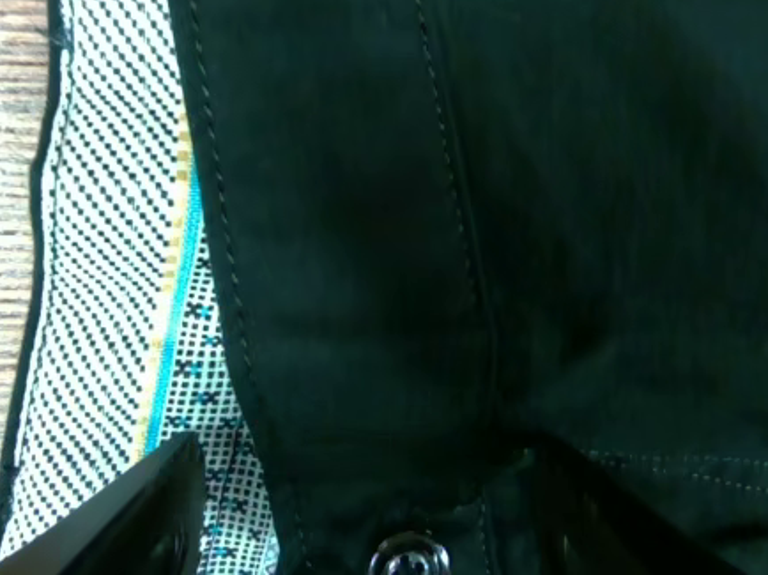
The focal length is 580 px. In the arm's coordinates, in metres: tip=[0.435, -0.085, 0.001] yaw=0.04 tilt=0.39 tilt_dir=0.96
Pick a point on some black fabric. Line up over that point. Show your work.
Black fabric: at (567, 149)
Where the gripper would land: (355, 437)
Offset right in the image ≈ 0.040 m
Offset up in the image ≈ 0.051 m
Image right, in the arm's axes = (cos(yaw), sin(yaw)) = (cos(0.04), sin(0.04)) = (0.999, 0.040)
Image up, in the arm's axes = (-sin(yaw), cos(yaw)) = (-0.040, 0.999)
Move = offset right × image right + offset up × image up = 0.040 × (0.999, 0.040) + 0.051 × (-0.040, 0.999) = (0.038, 0.053) m
New position = tip + move = (0.435, -0.085) + (0.038, 0.053) = (0.473, -0.032) m
Distance to move = √(0.038² + 0.053²) = 0.065 m
Lined up before moving (within 0.02 m)? 0.065 ≥ 0.02, so no
